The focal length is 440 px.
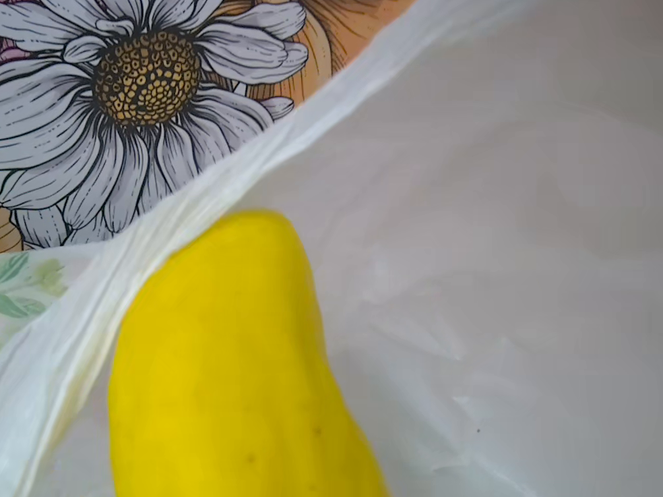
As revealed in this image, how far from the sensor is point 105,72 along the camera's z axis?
0.401 metres

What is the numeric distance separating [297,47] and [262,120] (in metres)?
0.078

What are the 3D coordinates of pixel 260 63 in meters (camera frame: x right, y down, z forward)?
(-0.078, -0.176, 0.480)

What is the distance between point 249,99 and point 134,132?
0.415ft

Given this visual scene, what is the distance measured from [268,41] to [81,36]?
17.7 cm

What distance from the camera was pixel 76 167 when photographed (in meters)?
0.425

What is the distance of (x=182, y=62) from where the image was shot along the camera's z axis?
0.435m

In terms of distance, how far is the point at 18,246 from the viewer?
428mm

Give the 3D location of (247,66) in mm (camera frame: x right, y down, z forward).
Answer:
(-90, -172, 473)

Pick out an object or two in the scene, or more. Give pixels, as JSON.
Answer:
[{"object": "long yellow fruit", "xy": [252, 439]}]

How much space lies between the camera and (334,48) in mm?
519

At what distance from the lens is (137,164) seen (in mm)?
458

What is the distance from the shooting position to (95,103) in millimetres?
407

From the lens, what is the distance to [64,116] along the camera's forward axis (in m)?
0.398
